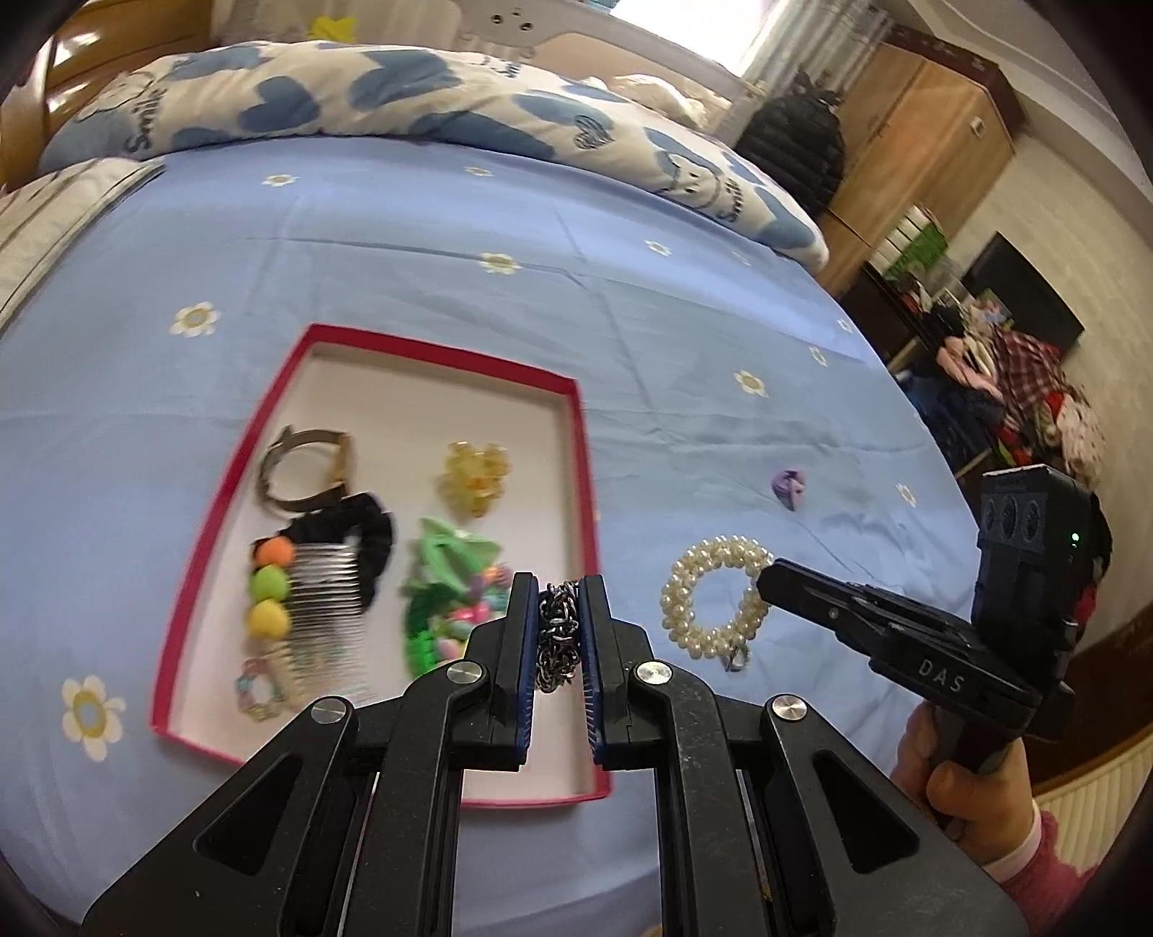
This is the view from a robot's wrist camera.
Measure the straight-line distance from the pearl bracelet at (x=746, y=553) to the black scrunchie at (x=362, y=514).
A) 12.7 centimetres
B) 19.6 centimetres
B

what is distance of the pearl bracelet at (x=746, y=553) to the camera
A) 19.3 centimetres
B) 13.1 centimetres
A

